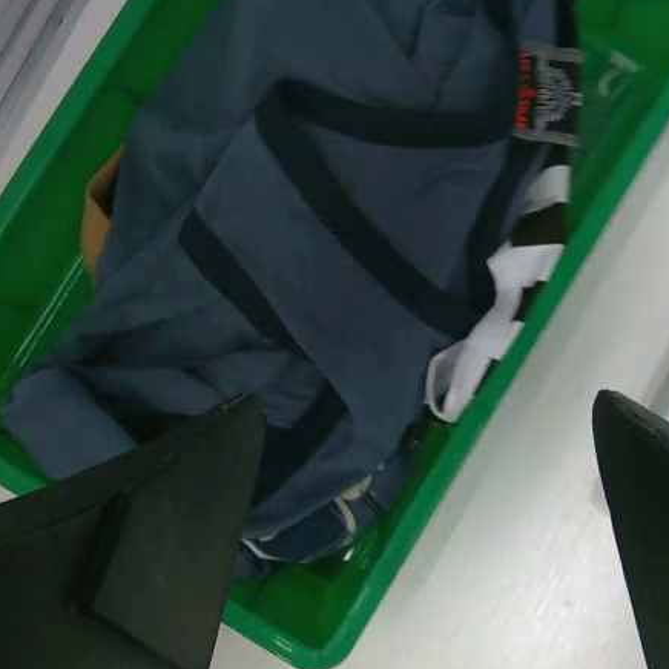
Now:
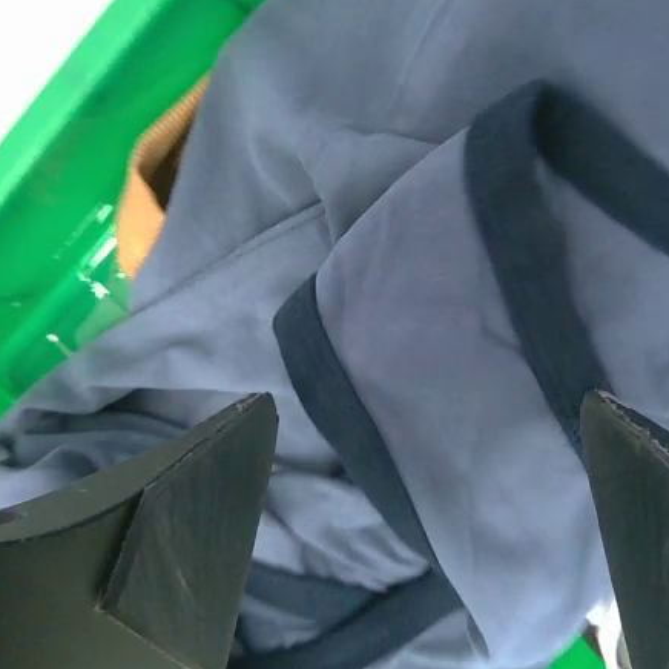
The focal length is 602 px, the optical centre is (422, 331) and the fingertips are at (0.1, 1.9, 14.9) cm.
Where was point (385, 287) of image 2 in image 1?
[234, 201]
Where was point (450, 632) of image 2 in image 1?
[340, 439]
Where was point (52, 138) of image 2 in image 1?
[38, 182]
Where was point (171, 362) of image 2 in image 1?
[125, 312]
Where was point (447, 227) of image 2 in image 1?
[258, 161]
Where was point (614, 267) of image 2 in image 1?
[350, 158]
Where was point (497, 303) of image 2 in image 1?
[294, 192]
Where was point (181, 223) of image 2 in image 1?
[121, 224]
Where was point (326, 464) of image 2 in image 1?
[235, 345]
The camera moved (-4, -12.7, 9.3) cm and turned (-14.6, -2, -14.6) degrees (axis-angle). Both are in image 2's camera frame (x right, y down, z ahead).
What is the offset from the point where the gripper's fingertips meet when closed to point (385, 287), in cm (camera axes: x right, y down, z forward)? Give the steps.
Match in image 1: (234, 201)
Lens distortion: small
Without the rotation = (234, 201) rotated by (14.6, 2, 14.6) degrees = (301, -16)
Disparity in y = -16 - 287 = -303 px
Pixels from centre = -16 - 331 = -347 px
Depth = (focal length * move down - pixels from centre * move ahead) / disparity = (602 * (-12.7) - (-347) * 9.3) / (-303) = (-7645.4 - (-3227.1)) / (-303) = -4418.3 / (-303) = 14.6 cm
Right of the camera = (x - centre x) * depth / focal length = (385 - 422) * 14.6 / 602 = -0.9 cm
Down from the camera = (y - centre y) * depth / focal length = (287 - 331) * 14.6 / 602 = -1.1 cm
From the fingertips = (right, down, depth) - fingertips = (-0.9, -1.1, 14.6) - (0.1, 1.9, 14.9) = (-1.0, -3.0, -0.3) cm
If I closed now, would that point be between the fingertips? no
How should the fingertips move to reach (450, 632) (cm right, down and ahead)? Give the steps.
Match in image 1: (340, 439)
Lens distortion: small
Without the rotation = (340, 439) rotated by (14.6, 2, 14.6) degrees = (357, 265)
Disparity in y = 265 - 632 = -367 px
Pixels from centre = 265 - 331 = -66 px
Depth = (focal length * move down - pixels from centre * move ahead) / disparity = (602 * (-12.7) - (-66) * 9.3) / (-367) = (-7645.4 - (-613.8)) / (-367) = -7031.6 / (-367) = 19.2 cm
Right of the camera = (x - centre x) * depth / focal length = (450 - 422) * 19.2 / 602 = 0.9 cm
Down from the camera = (y - centre y) * depth / focal length = (632 - 331) * 19.2 / 602 = 9.6 cm
From the fingertips = (right, down, depth) - fingertips = (0.9, 9.6, 19.2) - (0.1, 1.9, 14.9) = (0.8, 7.7, 4.3) cm
If I closed now, would that point be between the fingertips? no
